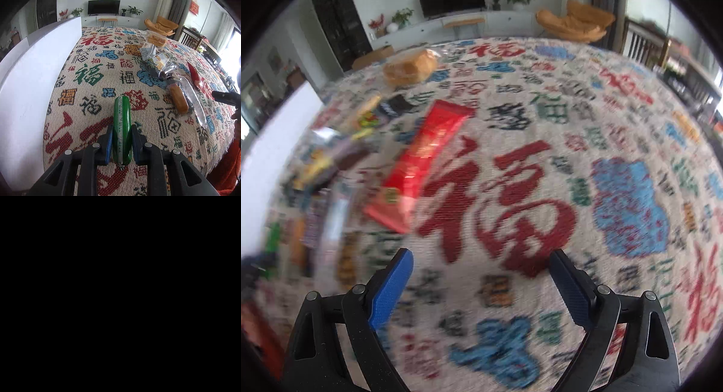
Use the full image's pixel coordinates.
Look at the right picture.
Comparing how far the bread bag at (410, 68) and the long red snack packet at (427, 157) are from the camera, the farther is the bread bag.
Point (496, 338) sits 11.3 cm from the camera.
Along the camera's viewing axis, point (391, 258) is 15.0 cm out.
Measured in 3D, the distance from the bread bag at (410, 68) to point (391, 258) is 30.2 cm.
